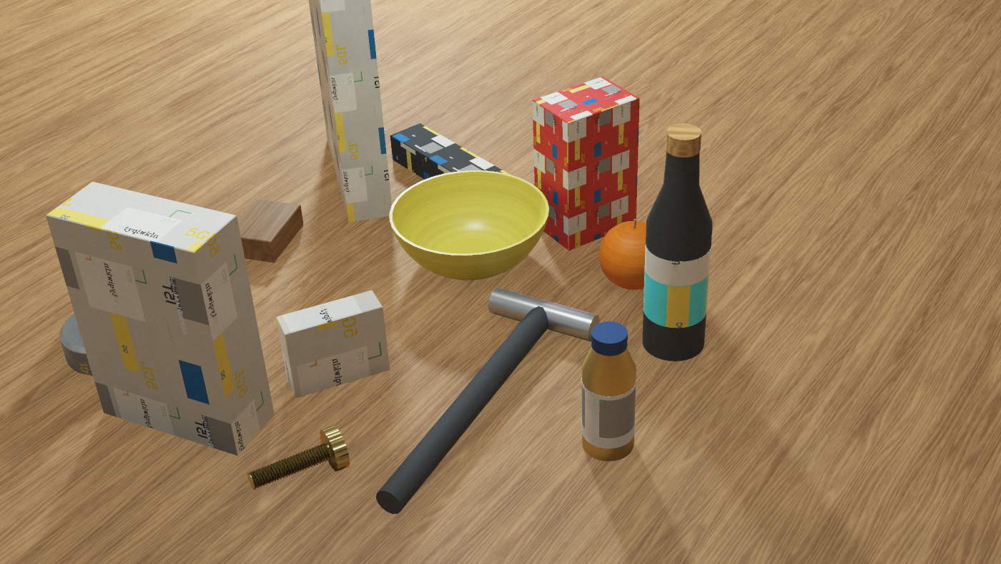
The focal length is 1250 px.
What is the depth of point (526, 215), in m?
1.354
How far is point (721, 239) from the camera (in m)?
1.357
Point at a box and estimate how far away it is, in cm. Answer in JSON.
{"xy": [165, 313], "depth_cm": 103.7}
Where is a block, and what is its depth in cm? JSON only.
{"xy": [269, 229], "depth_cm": 135.7}
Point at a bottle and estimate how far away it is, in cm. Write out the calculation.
Pixel: (678, 254)
Endpoints: (646, 240), (711, 244)
Size in the image = √((711 − 646)² + (244 − 240)²) = 65 px
Physical size ≈ 5.8 cm
Distance = focal length × physical size ÷ size in the image = 1250 × 5.8 ÷ 65 = 111.5 cm
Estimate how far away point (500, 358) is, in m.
1.163
